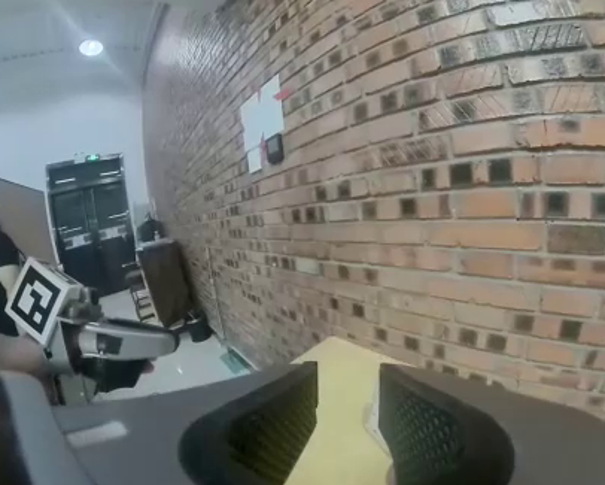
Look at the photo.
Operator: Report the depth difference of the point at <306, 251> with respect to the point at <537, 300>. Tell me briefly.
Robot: The gap is 50.8 centimeters.
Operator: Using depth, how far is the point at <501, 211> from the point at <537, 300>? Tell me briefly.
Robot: Around 19.1 centimeters, point to point.
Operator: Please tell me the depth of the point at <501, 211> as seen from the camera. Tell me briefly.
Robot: Close to 31.2 centimeters.
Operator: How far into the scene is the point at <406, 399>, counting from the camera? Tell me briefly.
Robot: Approximately 7.3 centimeters.
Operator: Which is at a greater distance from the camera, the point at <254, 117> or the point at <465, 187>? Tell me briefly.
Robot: The point at <254, 117>, I'd say.
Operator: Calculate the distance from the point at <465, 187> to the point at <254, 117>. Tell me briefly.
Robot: The distance is about 82.5 centimeters.
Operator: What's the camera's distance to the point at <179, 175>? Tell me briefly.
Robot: Approximately 202.2 centimeters.
